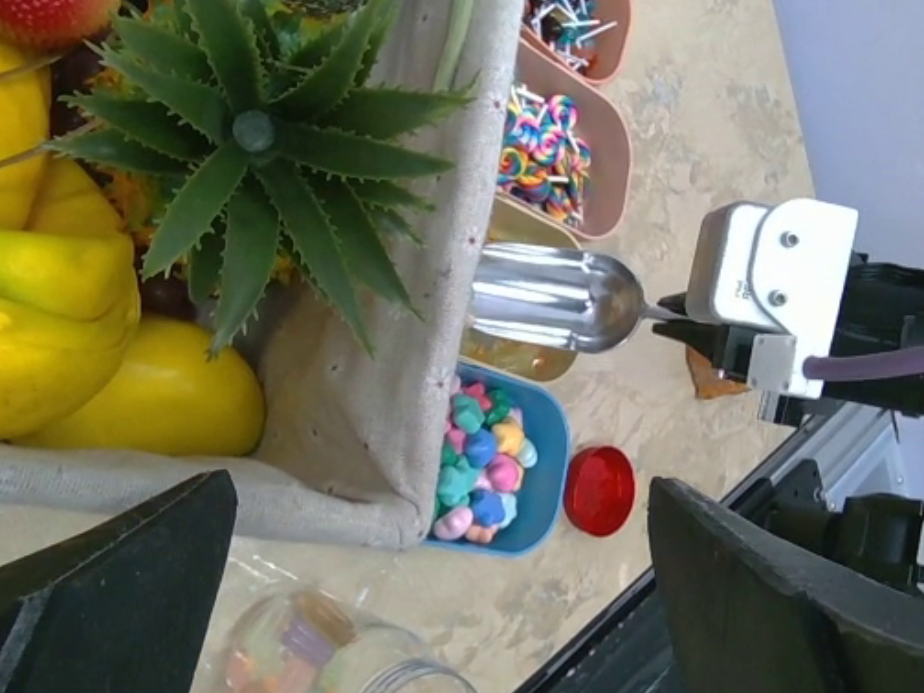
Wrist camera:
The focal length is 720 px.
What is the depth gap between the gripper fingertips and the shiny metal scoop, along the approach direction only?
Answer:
209 mm
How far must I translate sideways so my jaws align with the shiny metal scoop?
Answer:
56 mm to the right
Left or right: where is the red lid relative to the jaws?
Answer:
Right
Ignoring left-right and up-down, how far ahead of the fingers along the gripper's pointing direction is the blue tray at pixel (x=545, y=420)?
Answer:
196 mm
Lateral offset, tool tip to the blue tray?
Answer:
52 mm to the right
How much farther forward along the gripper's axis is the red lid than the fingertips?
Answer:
207 mm
